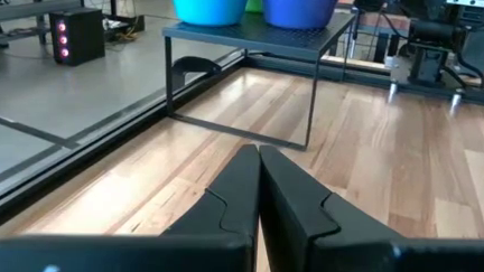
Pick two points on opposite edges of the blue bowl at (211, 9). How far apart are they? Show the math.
True span ≈ 10.1 cm
Edges: (175, 7), (244, 8)
Span in pixels = √((244 − 175)² + (8 − 7)²) = 69 px
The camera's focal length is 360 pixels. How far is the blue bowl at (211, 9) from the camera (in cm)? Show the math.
Distance = focal length × true span / span in pixels = 360 × 10.1 / 69 = 52.7 cm
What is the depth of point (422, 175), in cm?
43.4
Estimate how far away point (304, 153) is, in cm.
47.2
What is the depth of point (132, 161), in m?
0.44
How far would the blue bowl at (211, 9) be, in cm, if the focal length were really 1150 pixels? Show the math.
Distance = focal length × true span / span in pixels = 1150 × 10.1 / 69 = 168.3 cm
